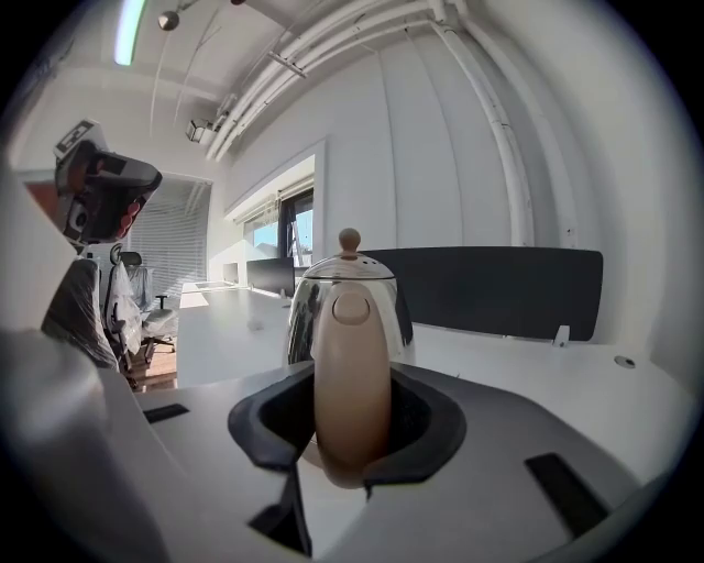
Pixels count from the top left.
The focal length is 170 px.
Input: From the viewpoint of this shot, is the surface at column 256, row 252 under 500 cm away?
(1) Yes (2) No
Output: (1)
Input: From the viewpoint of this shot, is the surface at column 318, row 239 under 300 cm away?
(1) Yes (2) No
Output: (1)
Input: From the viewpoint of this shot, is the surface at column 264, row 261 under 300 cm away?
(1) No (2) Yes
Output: (2)
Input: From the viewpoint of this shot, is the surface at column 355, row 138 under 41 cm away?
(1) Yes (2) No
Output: (2)
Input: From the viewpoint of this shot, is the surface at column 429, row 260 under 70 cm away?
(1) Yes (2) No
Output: (1)
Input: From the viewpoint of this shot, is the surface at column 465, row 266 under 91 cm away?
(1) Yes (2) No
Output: (1)
